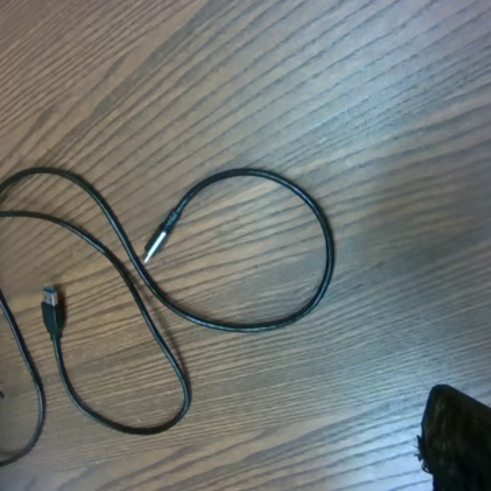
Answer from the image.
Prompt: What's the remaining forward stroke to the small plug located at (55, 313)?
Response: About 0.233 meters.

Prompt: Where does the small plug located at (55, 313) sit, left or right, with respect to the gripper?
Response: I'm going with left.

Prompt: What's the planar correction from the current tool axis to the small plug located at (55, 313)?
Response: The gripper should go 0.128 meters left and 0.131 meters down.

